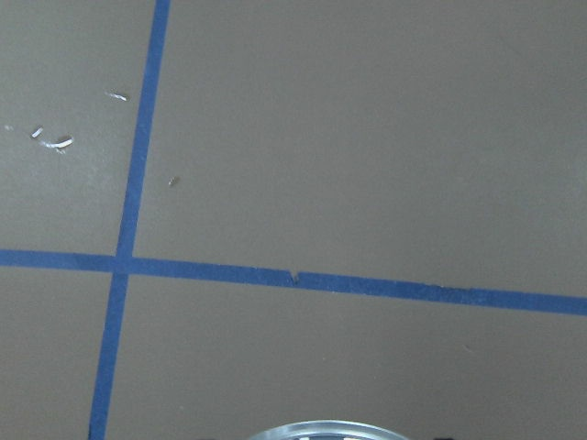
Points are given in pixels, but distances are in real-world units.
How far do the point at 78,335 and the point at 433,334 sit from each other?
0.205 meters

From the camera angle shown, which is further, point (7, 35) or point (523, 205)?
point (7, 35)

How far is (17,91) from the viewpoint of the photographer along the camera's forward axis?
280 mm

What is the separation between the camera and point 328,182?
26.3cm

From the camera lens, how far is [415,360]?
0.240 meters

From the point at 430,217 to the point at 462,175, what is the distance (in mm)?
34

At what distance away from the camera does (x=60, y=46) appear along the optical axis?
0.936 feet

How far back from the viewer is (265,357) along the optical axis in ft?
0.797

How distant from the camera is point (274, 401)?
238 mm

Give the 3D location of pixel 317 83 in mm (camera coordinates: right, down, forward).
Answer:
(16, -89, 276)

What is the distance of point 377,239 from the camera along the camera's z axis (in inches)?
10.03

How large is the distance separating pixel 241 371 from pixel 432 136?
0.183 metres

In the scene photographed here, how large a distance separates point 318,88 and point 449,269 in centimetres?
13.9

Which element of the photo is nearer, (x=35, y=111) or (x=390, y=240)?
(x=390, y=240)

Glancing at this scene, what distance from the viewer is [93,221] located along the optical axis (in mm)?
262

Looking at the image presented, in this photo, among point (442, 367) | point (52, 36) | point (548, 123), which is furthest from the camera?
point (52, 36)

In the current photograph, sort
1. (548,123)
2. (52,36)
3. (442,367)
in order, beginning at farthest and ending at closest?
(52,36) → (548,123) → (442,367)

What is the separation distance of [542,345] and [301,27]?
0.245 metres

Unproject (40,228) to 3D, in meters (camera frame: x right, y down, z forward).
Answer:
(-0.155, 0.004, 0.261)

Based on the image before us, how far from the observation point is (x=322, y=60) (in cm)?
27.9

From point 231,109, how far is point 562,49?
21.9cm

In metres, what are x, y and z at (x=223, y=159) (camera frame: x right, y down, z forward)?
(-0.044, -0.039, 0.267)

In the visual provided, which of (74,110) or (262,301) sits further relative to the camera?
(74,110)
